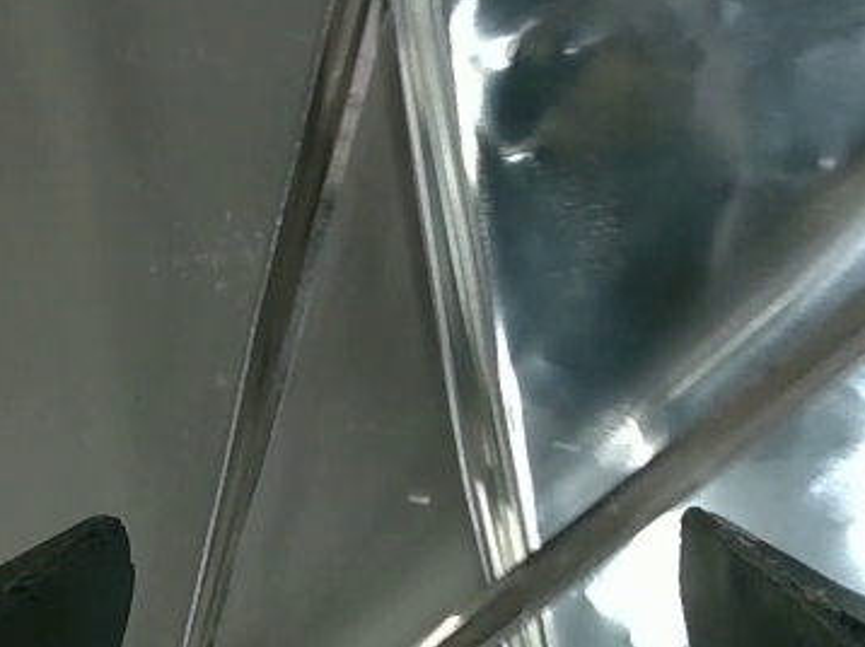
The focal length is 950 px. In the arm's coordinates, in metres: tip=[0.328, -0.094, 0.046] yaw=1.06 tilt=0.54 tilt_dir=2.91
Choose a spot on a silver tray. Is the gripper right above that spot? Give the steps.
Silver tray: pixel (658, 35)
Going straight down, the gripper lands at: (429, 461)
Gap right in the image ≈ 0.035 m
Gap up in the image ≈ 0.074 m
Image right, in the arm's axes = (cos(yaw), sin(yaw)) = (cos(1.06), sin(1.06)) = (0.489, 0.872)
Image up, in the arm's axes = (-sin(yaw), cos(yaw)) = (-0.872, 0.489)
Move = gap right * image right + gap up * image up = 0.035 * (0.489, 0.872) + 0.074 * (-0.872, 0.489) = (-0.047, 0.067) m
Goal = tip + move = (0.328, -0.094) + (-0.047, 0.067) = (0.281, -0.027) m
Length of the move = sqrt((-0.047)^2 + 0.067^2) = 0.082 m
Lined up (within 0.02 m)? 0.082 >= 0.02, so no
